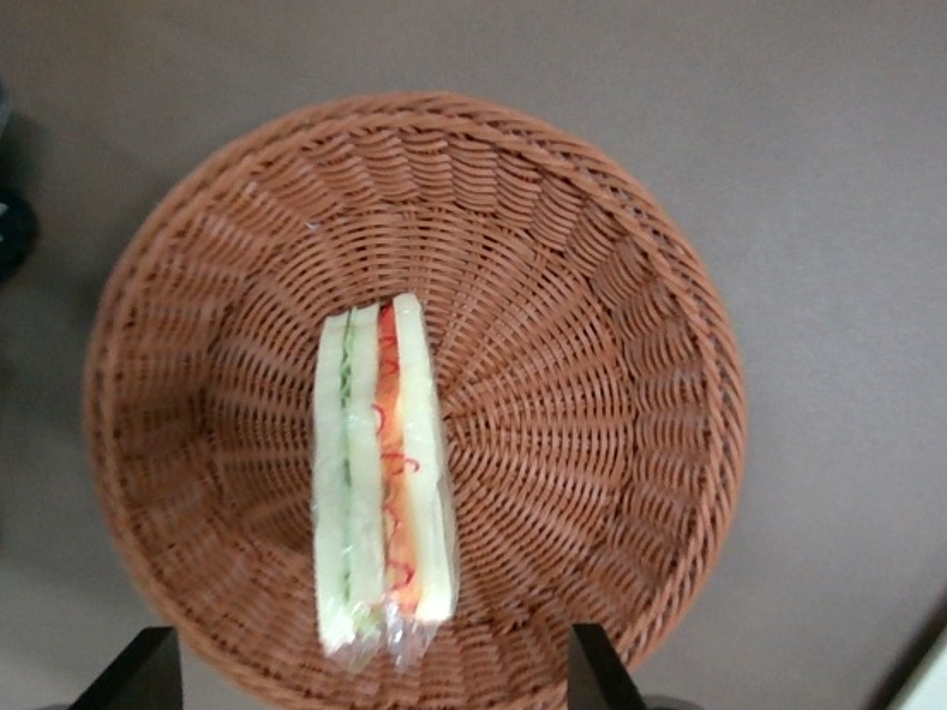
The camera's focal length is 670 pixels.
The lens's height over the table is 0.34 m.
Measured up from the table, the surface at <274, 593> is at 0.02 m.
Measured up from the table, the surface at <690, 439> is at 0.05 m.
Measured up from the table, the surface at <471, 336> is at 0.02 m.
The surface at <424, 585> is 0.12 m above the table.
